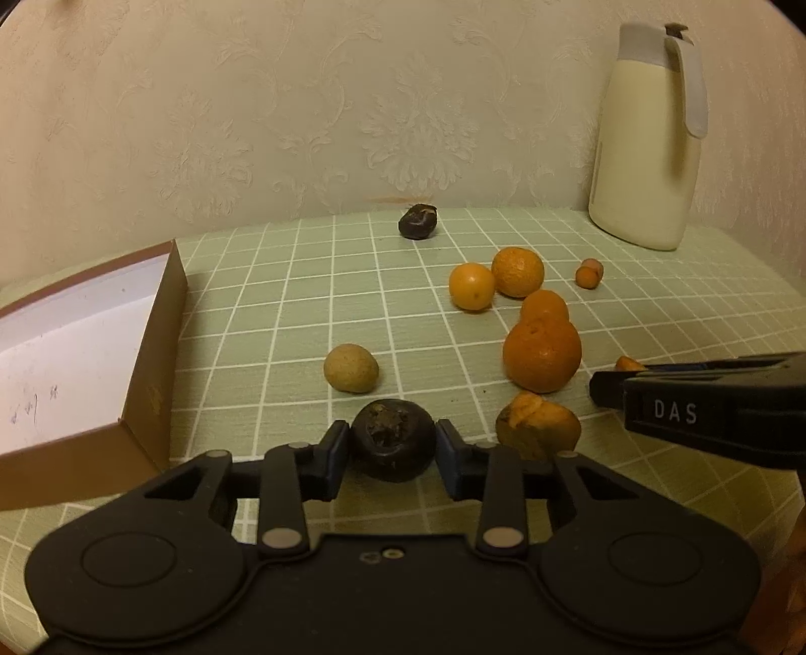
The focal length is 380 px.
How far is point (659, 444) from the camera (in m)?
0.156
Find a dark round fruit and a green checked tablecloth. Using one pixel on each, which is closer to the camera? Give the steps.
Dark round fruit: at (390, 437), depth ≈ 13.9 cm
Green checked tablecloth: at (301, 313), depth ≈ 25.7 cm
Depths: 13.9 < 25.7
Answer: dark round fruit
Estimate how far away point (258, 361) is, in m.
0.218
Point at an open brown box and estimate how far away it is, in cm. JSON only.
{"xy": [150, 363], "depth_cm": 16.7}
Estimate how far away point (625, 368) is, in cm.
17.6
